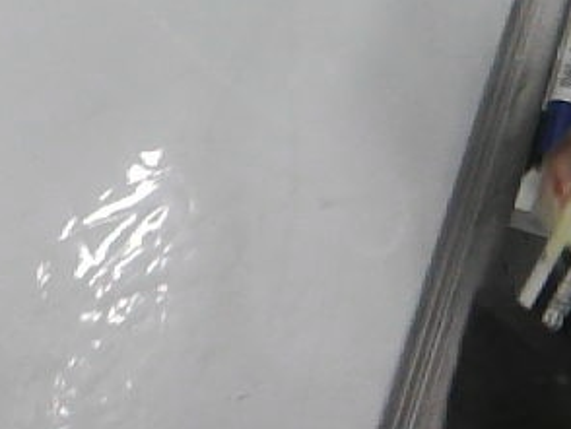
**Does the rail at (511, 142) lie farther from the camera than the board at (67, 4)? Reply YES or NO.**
YES

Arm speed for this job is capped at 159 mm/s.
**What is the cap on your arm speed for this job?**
159 mm/s

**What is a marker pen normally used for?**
Writing or drawing

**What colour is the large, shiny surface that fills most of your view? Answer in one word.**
White

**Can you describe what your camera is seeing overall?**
A pale, glossy flat surface fills most of the view, with bright streaks of reflected light on its left side. A grey metallic edge runs diagonally down its right side. Beyond that edge is a dark area with a few partly visible items, including something blue and white and some pale sticks.

